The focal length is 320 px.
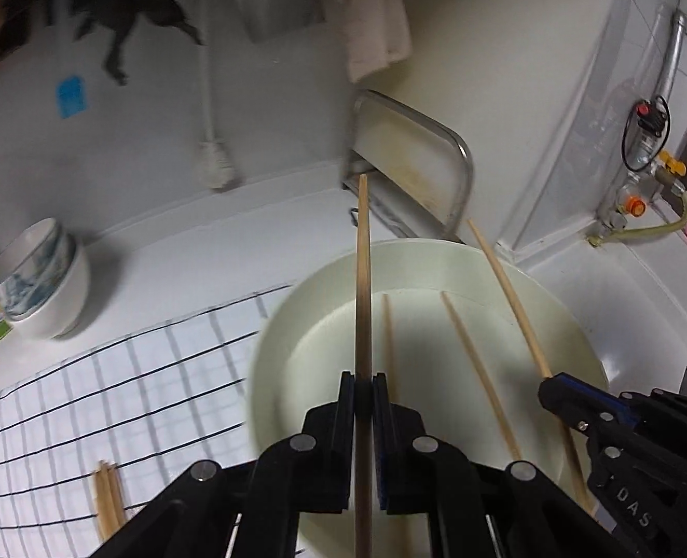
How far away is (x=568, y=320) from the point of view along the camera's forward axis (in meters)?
0.239

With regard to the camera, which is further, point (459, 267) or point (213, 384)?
point (459, 267)

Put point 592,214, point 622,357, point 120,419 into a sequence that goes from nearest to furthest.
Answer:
point 120,419 → point 622,357 → point 592,214

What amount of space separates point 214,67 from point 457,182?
0.968 feet

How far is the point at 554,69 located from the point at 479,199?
0.492 ft

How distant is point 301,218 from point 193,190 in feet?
0.504

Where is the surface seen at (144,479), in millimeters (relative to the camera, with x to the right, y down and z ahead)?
(-173, 165, 190)

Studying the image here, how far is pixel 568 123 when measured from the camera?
0.225m

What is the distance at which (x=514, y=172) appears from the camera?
0.800 feet

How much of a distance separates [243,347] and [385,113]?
0.314 meters

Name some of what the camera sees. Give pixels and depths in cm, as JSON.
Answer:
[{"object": "checked cloth", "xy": [104, 395], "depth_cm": 23.1}, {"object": "pale plate", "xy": [280, 370], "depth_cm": 24.2}, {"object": "metal tray", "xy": [464, 170], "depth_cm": 26.7}, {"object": "chopstick", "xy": [362, 287], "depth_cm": 14.7}]

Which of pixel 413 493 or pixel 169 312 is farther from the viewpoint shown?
pixel 169 312

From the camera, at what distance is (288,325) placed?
0.795 feet

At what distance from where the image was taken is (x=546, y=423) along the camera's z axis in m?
0.224

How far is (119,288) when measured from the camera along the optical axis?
0.326m

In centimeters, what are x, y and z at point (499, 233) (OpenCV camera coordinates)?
(15.0, -4.7, 28.1)

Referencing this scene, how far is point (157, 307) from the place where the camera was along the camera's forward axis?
1.031ft

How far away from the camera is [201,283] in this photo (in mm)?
342
